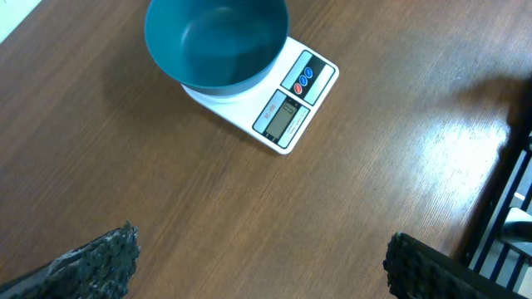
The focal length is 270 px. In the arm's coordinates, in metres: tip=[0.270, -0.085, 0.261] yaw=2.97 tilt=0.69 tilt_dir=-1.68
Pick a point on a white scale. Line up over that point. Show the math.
White scale: at (272, 110)
Where the gripper would land: (275, 222)
Gap right in the picture ≈ -0.005 m
Gap up in the picture ≈ 0.149 m
Picture right, in the arm's axes = (cos(yaw), sin(yaw)) = (cos(2.97), sin(2.97)) = (-0.985, 0.171)
Picture up, in the arm's axes = (-sin(yaw), cos(yaw)) = (-0.171, -0.985)
Move = gap right * picture right + gap up * picture up = -0.005 * (-0.985, 0.171) + 0.149 * (-0.171, -0.985) = (-0.021, -0.148) m
Goal = tip + move = (0.270, -0.085) + (-0.021, -0.148) = (0.249, -0.233) m
Length of the move = sqrt((-0.021)^2 + (-0.148)^2) = 0.149 m
Lined up before the move (within 0.02 m)? 0.149 >= 0.02, so no
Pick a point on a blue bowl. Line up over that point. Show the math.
Blue bowl: at (217, 38)
Where the gripper would land: (275, 222)
Gap right in the picture ≈ -0.082 m
Gap up in the picture ≈ 0.250 m
Picture right, in the arm's axes = (cos(yaw), sin(yaw)) = (cos(2.97), sin(2.97)) = (-0.985, 0.171)
Picture up, in the arm's axes = (-sin(yaw), cos(yaw)) = (-0.171, -0.985)
Move = gap right * picture right + gap up * picture up = -0.082 * (-0.985, 0.171) + 0.250 * (-0.171, -0.985) = (0.038, -0.260) m
Goal = tip + move = (0.270, -0.085) + (0.038, -0.260) = (0.308, -0.345) m
Length of the move = sqrt(0.038^2 + (-0.260)^2) = 0.263 m
Lined up before the move (within 0.02 m)? 0.263 >= 0.02, so no
